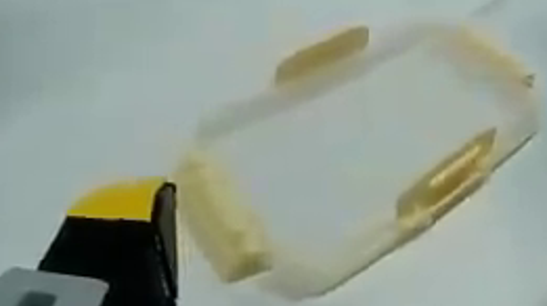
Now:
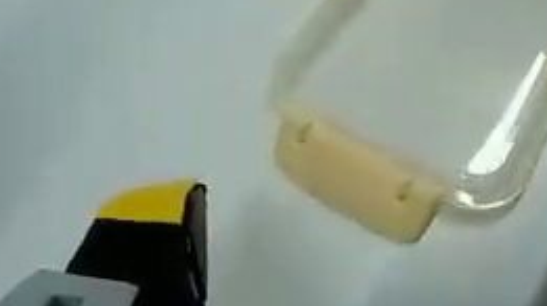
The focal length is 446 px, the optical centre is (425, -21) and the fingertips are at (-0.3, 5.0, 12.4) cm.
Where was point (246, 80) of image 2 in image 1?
[178, 124]
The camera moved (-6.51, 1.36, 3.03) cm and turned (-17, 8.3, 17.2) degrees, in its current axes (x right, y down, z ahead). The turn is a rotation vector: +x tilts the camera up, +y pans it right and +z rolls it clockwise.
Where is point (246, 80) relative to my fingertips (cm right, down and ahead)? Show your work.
Match in image 1: (178, 124)
Lens distortion: too large to triangulate
Depth ≈ 17.8 cm
Right of the camera ≈ -7.7 cm
Down from the camera ≈ 4.3 cm
Offset = (right, down, depth) − fingertips = (-7.7, 4.3, 17.8) − (-0.3, 5.0, 12.4) = (-7.4, -0.7, 5.4) cm
Would closing now pinch that exact spot? no
